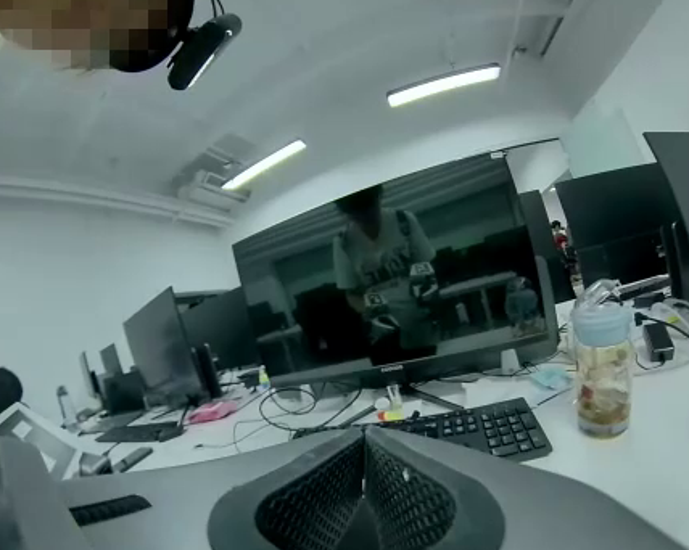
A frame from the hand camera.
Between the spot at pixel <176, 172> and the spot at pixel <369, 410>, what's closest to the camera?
The spot at pixel <369, 410>
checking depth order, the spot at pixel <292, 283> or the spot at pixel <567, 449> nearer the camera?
The spot at pixel <567, 449>
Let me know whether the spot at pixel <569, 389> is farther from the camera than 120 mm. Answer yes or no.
Yes
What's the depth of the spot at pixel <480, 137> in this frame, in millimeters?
About 2633 mm
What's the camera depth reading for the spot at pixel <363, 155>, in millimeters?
About 3149 mm
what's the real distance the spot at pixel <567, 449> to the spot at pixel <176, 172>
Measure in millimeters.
About 4411 mm
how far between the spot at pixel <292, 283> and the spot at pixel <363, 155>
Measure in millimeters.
About 3118 mm
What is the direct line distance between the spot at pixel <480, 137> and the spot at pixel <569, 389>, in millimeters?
About 3299 mm
